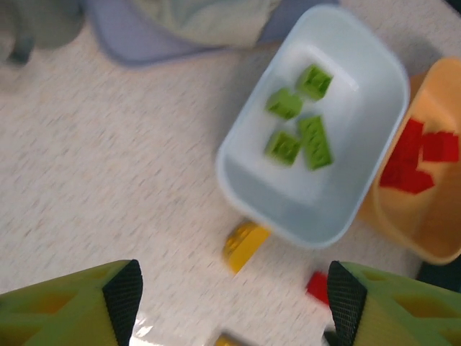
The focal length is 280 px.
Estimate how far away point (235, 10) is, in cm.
28.1
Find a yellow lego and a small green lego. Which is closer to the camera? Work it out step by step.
Yellow lego: pixel (248, 237), depth ≈ 29.6 cm
Small green lego: pixel (314, 81), depth ≈ 34.0 cm
Depths: 29.6 < 34.0
Answer: yellow lego
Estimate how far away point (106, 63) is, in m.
0.290
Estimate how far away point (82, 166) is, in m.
0.280
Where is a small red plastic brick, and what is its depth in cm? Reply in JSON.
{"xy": [315, 287], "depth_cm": 33.3}
